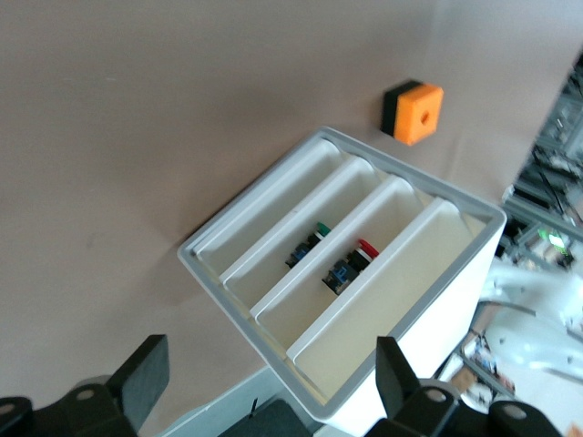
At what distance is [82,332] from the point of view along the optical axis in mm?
462

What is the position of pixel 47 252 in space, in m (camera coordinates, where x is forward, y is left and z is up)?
(0.379, 0.267, -0.033)

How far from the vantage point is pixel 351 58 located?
0.500 metres

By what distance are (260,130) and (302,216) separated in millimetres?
127

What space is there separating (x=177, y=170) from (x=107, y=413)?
36.2 cm

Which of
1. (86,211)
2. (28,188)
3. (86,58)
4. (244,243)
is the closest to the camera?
(86,58)

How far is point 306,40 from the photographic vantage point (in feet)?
1.442

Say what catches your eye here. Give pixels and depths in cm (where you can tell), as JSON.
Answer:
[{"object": "like green-capped button", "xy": [307, 246]}, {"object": "red-capped button", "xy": [351, 267], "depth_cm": 45.6}]

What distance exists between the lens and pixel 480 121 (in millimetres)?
866

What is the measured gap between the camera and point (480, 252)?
0.357 m

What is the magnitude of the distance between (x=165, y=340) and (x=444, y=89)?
0.719 metres

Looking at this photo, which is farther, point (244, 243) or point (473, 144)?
point (473, 144)

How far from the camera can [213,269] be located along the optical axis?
465 millimetres

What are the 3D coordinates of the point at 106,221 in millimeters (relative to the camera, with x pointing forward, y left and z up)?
(402, 216, 1)

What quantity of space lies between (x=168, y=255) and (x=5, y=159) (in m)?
0.217

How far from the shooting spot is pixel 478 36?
0.668m

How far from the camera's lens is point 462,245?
429 mm

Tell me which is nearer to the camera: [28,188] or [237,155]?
[28,188]
